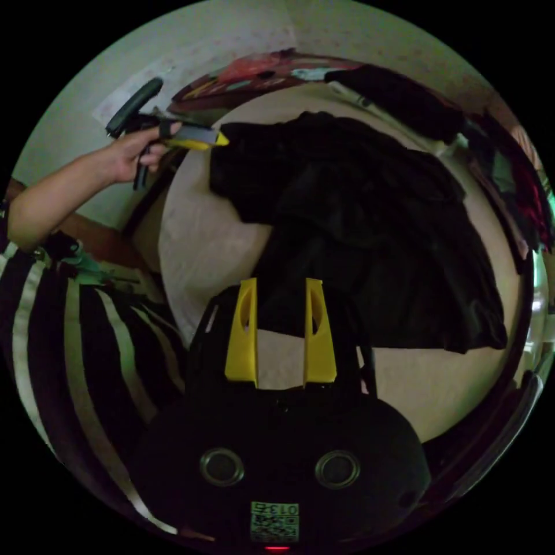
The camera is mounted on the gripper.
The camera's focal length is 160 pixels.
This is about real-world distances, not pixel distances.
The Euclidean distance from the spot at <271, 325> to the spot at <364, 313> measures 5.0 inches.
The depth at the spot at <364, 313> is 7.8 inches.
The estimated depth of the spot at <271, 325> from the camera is 8.5 inches.
